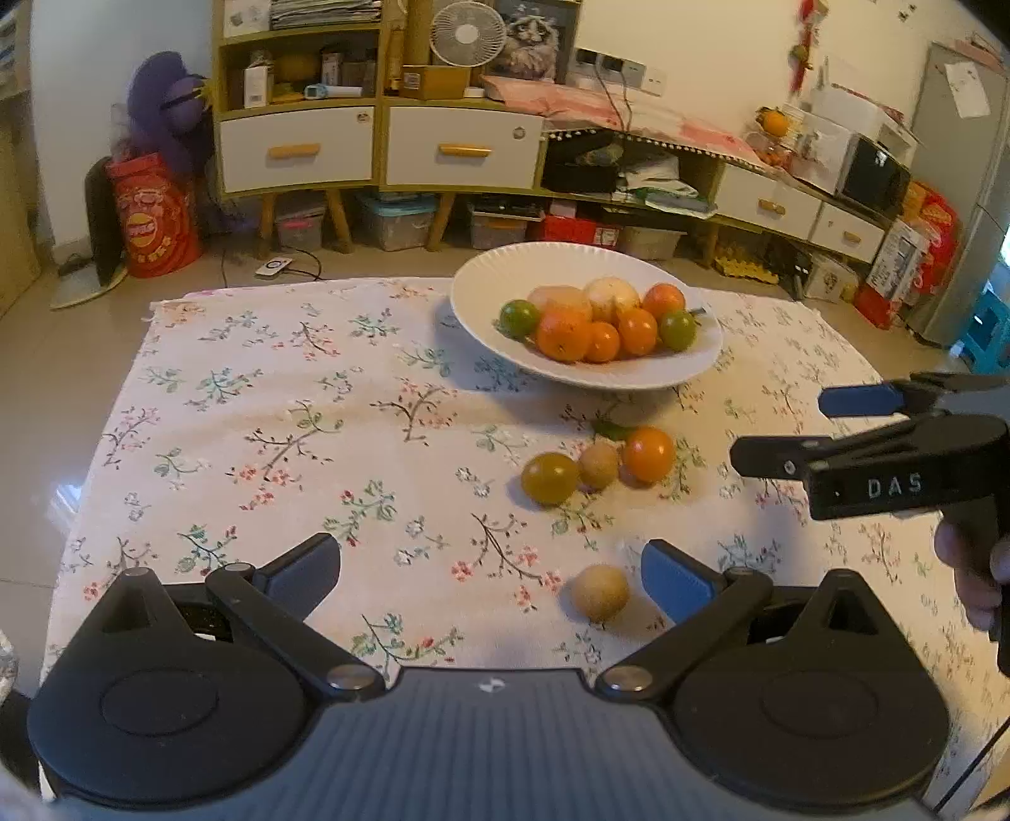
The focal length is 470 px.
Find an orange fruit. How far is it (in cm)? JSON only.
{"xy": [562, 331], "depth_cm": 30.0}
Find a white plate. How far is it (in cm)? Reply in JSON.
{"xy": [503, 275], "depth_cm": 37.9}
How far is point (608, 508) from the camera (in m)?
0.263
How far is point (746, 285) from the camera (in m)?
1.327
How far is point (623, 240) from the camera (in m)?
1.235
